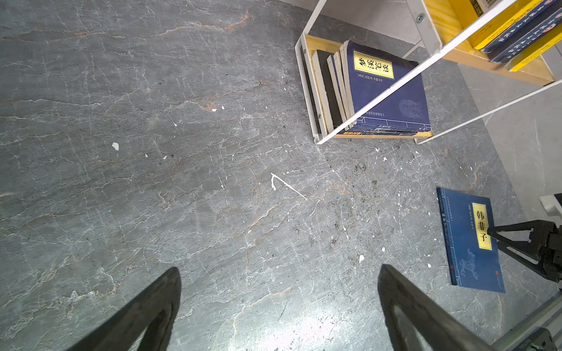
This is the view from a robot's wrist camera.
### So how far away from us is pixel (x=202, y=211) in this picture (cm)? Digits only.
25.3

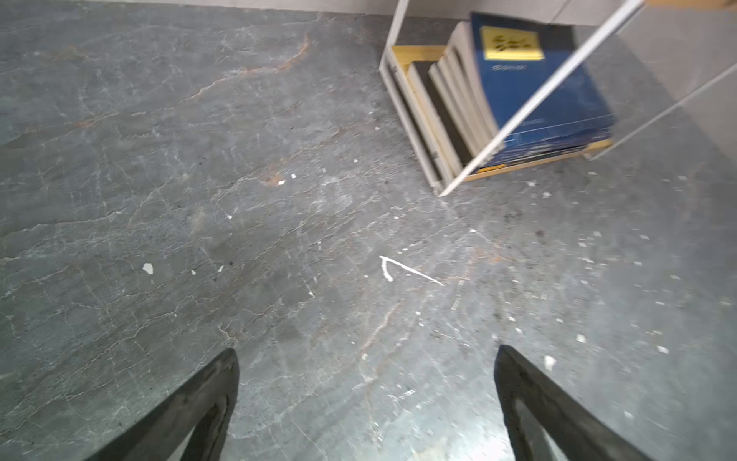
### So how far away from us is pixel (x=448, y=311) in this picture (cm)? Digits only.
25.5

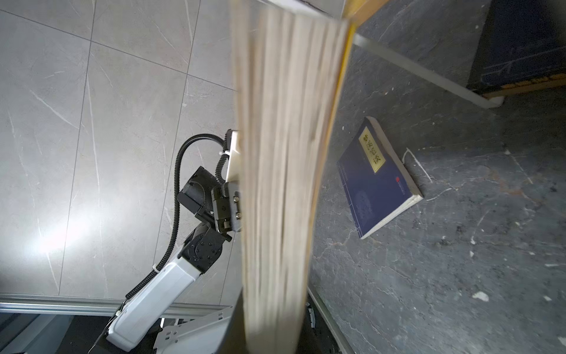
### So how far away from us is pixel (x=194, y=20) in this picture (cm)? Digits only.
59.5

